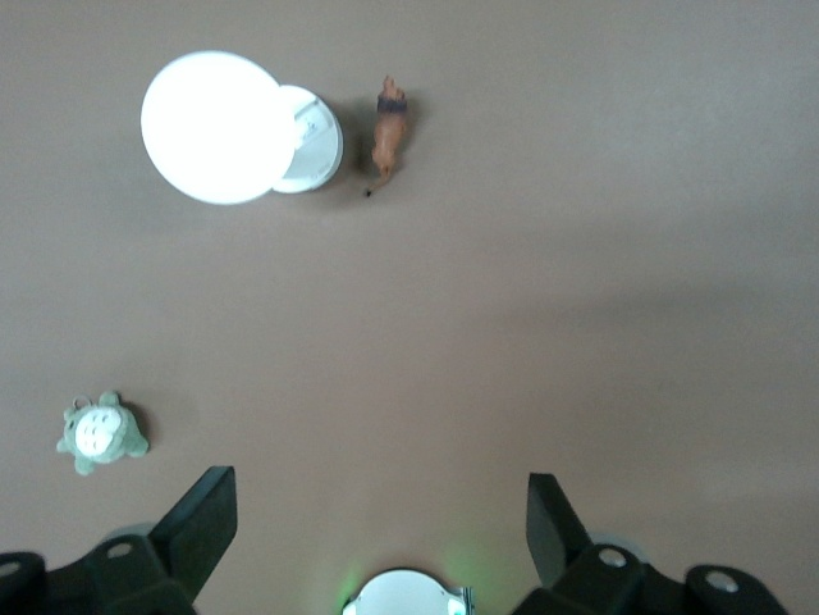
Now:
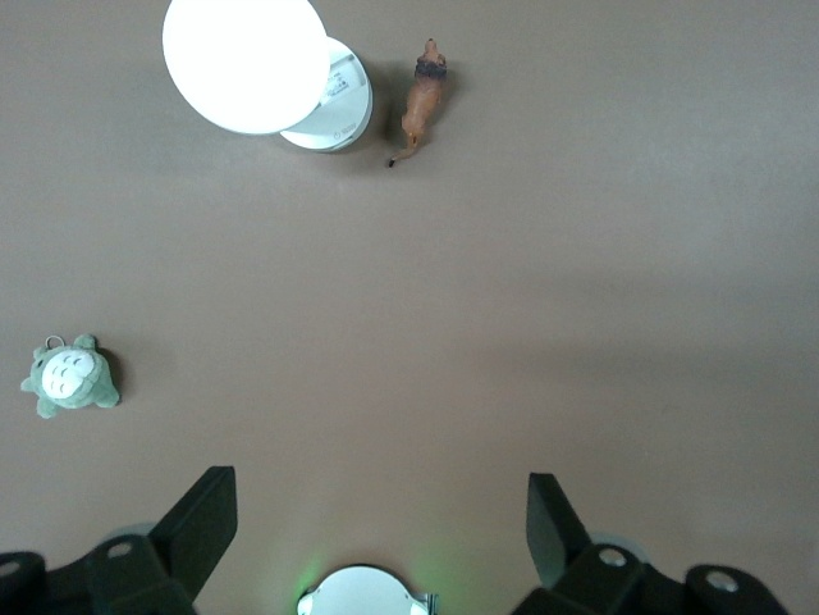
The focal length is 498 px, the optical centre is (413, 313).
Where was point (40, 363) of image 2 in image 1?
[71, 424]
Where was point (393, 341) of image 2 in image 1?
[395, 357]
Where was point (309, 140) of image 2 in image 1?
[288, 184]
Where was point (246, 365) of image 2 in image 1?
[262, 399]
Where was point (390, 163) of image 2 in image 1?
[368, 193]
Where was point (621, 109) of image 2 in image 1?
[577, 111]
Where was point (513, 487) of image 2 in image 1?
[528, 476]
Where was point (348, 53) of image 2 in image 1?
[312, 98]
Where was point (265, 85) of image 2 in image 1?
[241, 156]
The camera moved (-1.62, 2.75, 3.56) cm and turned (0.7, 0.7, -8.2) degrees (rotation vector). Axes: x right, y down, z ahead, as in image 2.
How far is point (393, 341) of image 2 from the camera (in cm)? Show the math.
Match in image 1: (395, 357)
Lens distortion: small
With the camera's turn undone = (395, 357) rotated by (-0.7, -0.7, 8.2) degrees = (382, 360)
Disparity in y = 360 − 341 = 19 px
Pixels from centre = 360 − 313 = 47 px
Depth = (focal length × move down − pixels from centre × move ahead) / disparity = (498 × 2.75 − 47 × 3.56) / 19 = (1369.5 − 167.32) / 19 = 1202.18 / 19 = 63.3 cm
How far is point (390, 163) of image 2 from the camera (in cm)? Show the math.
Match in image 1: (368, 193)
Lens distortion: small
With the camera's turn undone = (368, 193) rotated by (-0.7, -0.7, 8.2) degrees = (379, 194)
Disparity in y = 194 − 163 = 31 px
Pixels from centre = 194 − 313 = -119 px
Depth = (focal length × move down − pixels from centre × move ahead) / disparity = (498 × 2.75 − (-119) × 3.56) / 31 = (1369.5 − (-423.64)) / 31 = 1793.14 / 31 = 57.8 cm
